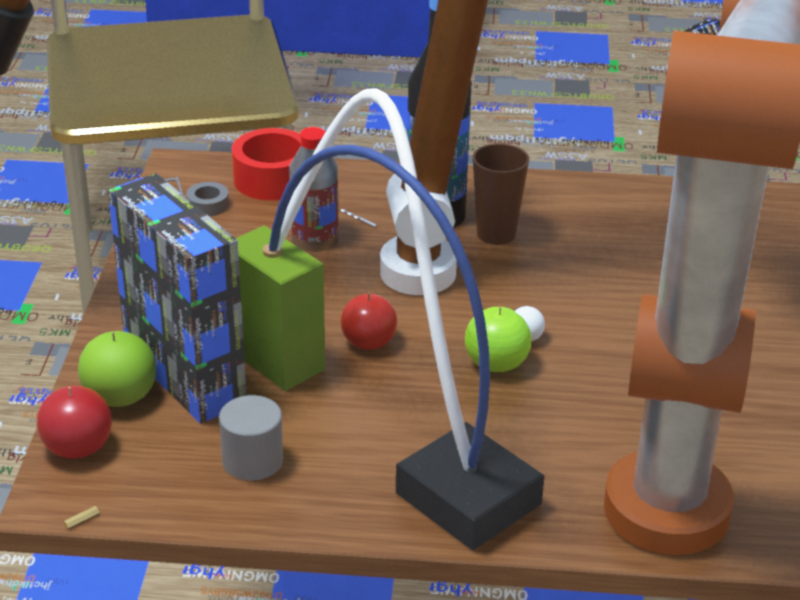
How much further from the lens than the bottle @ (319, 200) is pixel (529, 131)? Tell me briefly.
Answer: Something like 1.81 m.
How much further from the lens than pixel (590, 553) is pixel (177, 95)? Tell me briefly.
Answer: Something like 1.33 m.
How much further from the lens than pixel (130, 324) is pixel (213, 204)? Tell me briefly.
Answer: Something like 0.26 m.
